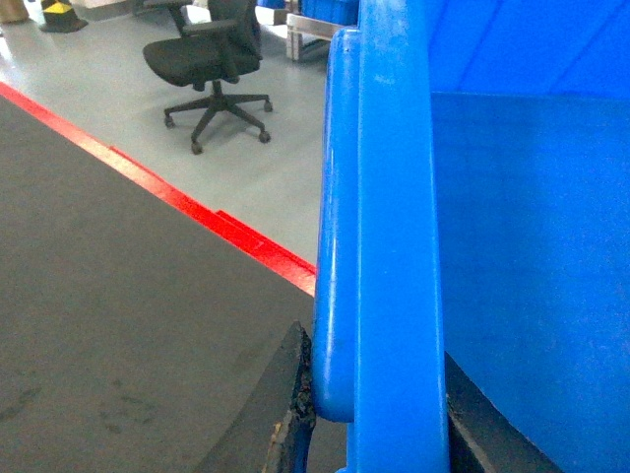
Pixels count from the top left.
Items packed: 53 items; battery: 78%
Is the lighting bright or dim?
The scene is brightly and fairly evenly lit.
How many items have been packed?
53 items have been packed.
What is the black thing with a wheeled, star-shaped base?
An office chair
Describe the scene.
Large, bright blue surfaces fill the right side of the view, with black gripper parts at the bottom edge. On the left is a dark grey surface with a red strip along its edge. Beyond it, a black office chair stands on a light grey floor.
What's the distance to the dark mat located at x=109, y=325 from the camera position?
The camera is 428 mm from the dark mat located at x=109, y=325.
